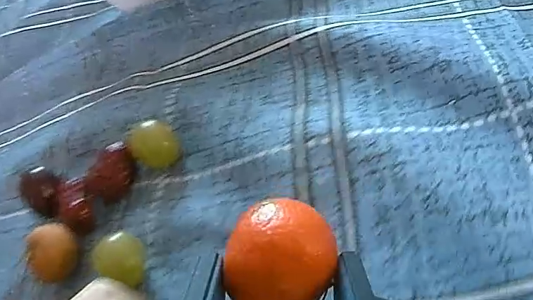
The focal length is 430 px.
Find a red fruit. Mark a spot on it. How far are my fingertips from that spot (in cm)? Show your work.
Where the fingertips would meet: pixel (279, 277), depth ≈ 12.9 cm
Red fruit: pixel (111, 177), depth ≈ 19.6 cm
Forward = object depth − fingertip depth = 19.6 − 12.9 = 6.7 cm
Right of the fingertips ≈ -7.9 cm
Down from the fingertips ≈ -2.7 cm
Straight-line distance = √(forward² + right² + down²) = √(6.7² + (-7.9)² + (-2.7)²) = 10.7 cm
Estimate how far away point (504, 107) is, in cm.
15.1
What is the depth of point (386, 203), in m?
0.149
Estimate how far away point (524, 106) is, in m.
0.147
